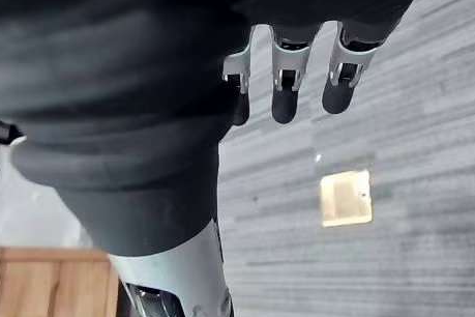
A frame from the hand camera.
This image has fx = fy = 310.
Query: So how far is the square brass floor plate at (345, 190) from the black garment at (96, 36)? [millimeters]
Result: About 724 mm, straight-line.
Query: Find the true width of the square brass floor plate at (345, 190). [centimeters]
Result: That'd be about 11.2 cm.
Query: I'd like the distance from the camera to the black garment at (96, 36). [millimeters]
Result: Roughly 43 mm from the viewpoint.
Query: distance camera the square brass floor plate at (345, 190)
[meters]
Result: Its depth is about 0.725 m.
